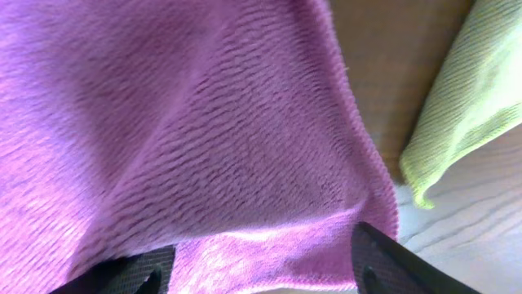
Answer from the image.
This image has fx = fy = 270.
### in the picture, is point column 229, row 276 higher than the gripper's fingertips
no

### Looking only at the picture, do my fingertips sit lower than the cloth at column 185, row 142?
yes

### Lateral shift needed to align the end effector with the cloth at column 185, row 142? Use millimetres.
left 23 mm

